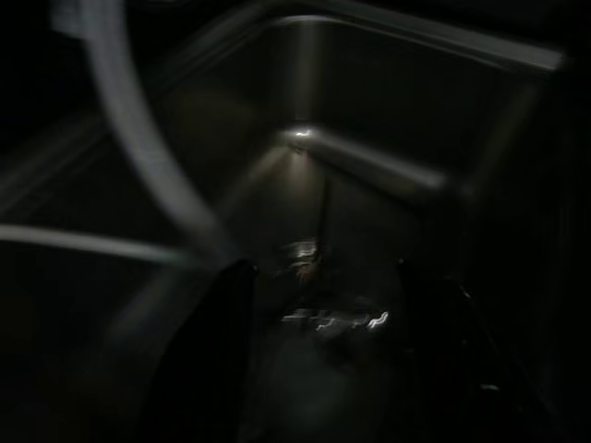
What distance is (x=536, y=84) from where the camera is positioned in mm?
384

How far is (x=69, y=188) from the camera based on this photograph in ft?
0.931

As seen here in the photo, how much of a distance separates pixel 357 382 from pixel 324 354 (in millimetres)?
42

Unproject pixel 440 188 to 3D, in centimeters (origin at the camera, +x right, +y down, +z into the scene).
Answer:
(19.3, -4.3, 50.5)

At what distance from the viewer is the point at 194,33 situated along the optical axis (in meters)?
0.376

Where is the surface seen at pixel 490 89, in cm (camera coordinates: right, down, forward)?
(20.9, -14.3, 40.5)

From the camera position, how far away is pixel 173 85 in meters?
0.347

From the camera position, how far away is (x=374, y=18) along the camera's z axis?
43.3 cm

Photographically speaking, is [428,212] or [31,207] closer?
[31,207]

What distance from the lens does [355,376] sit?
36.3 centimetres

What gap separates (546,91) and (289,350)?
375 mm

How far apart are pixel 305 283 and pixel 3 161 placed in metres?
0.301

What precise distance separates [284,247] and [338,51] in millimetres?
256

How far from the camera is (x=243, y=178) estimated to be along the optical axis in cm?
50.6

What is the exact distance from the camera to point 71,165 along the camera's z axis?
27.9 centimetres

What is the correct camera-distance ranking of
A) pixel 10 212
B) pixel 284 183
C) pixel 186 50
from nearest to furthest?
pixel 10 212 → pixel 186 50 → pixel 284 183

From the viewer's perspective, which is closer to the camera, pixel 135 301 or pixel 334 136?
pixel 135 301

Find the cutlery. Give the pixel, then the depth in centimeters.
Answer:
(332, 319), 40.7 centimeters
